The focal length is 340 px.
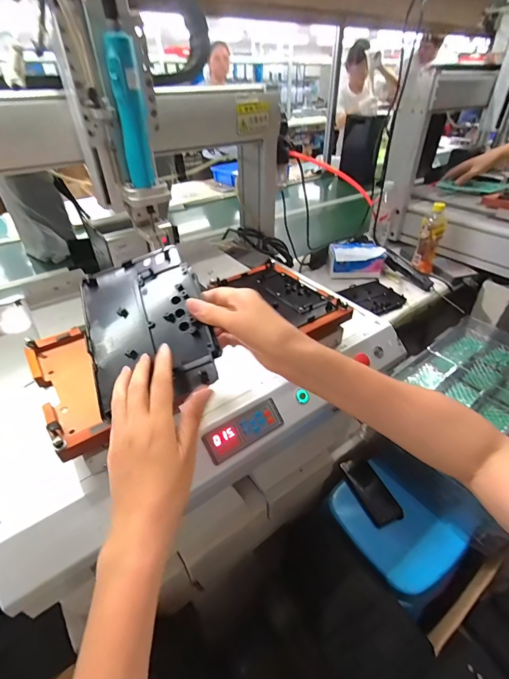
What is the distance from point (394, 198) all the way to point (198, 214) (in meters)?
1.486

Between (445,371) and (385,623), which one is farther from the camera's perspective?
(445,371)

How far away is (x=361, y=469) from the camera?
958 mm

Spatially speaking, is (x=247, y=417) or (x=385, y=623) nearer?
(x=247, y=417)

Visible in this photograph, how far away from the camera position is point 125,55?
0.396m

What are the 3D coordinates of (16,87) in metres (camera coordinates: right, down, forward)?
(-0.336, -0.355, 0.476)

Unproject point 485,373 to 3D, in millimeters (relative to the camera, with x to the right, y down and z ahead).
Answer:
(588, 86, 859)

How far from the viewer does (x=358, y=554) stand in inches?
27.90

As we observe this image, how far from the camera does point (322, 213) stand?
1963 millimetres

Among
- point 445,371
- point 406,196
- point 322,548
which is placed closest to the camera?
point 322,548

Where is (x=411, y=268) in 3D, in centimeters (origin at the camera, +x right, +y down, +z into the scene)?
(46.3, -20.8, 99.2)

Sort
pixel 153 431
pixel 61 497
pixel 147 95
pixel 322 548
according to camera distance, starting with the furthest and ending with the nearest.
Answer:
pixel 322 548
pixel 147 95
pixel 61 497
pixel 153 431

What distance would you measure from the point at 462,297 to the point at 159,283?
908 mm

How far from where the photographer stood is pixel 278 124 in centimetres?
69.2

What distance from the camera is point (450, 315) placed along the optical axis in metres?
1.024

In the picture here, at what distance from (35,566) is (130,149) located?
1.686ft

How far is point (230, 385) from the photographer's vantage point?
1.566ft

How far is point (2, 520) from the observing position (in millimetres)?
356

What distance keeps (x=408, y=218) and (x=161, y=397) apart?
43.57 inches

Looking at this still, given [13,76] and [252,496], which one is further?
[252,496]

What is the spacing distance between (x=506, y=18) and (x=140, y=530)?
54.45 inches

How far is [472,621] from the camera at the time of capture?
70.5cm

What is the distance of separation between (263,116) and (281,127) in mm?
54
